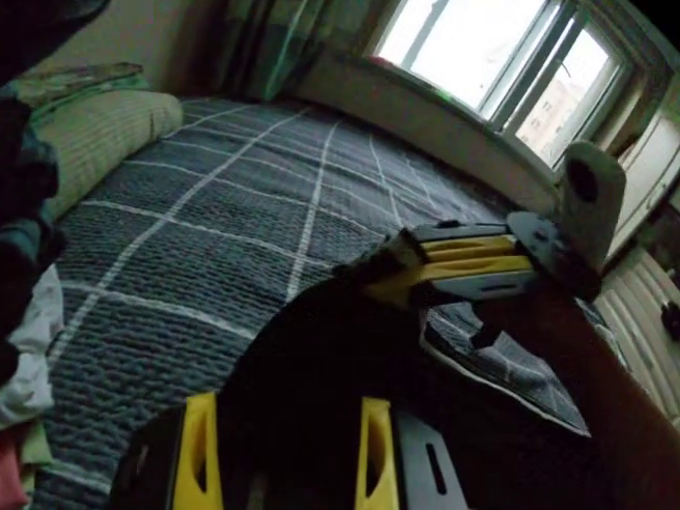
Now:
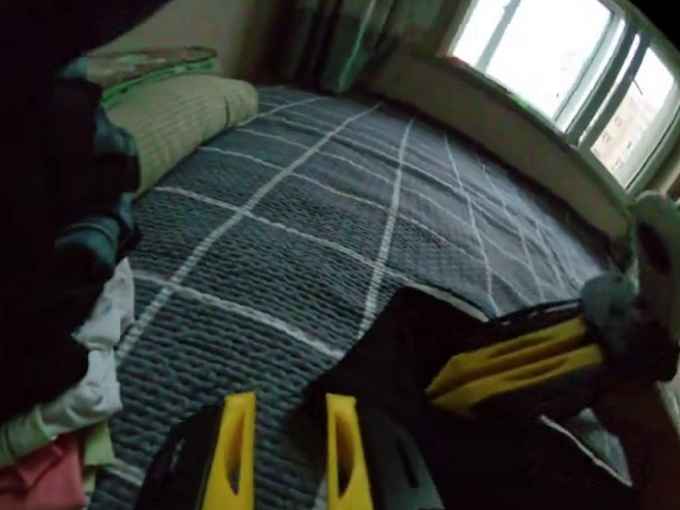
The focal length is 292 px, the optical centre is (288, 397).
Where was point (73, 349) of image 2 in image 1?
[3, 348]
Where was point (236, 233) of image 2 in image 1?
[160, 238]
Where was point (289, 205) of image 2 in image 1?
[211, 208]
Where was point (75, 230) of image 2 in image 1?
[0, 231]
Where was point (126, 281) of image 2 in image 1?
[55, 290]
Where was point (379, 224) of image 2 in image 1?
[300, 219]
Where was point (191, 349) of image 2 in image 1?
[118, 347]
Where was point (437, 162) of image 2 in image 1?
[361, 159]
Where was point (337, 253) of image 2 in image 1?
[258, 248]
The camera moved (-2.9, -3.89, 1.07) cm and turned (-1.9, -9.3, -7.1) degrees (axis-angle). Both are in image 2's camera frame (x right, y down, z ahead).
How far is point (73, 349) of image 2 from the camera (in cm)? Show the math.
Same point in image 1: (3, 348)
Lens distortion: too large to triangulate
Estimated depth ≈ 21.4 cm
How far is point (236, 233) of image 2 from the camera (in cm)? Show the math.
Same point in image 1: (160, 238)
Lens distortion: too large to triangulate
Estimated depth ≈ 48.0 cm
